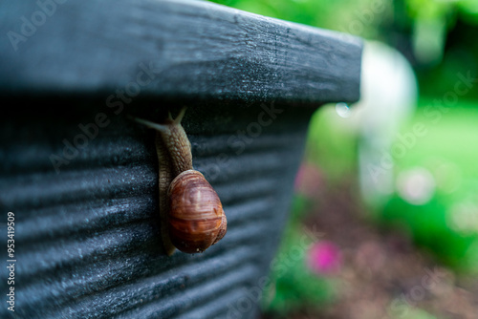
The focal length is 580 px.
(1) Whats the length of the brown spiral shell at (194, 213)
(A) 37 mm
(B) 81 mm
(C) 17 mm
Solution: A
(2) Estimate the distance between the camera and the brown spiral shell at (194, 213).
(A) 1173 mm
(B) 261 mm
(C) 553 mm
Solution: B
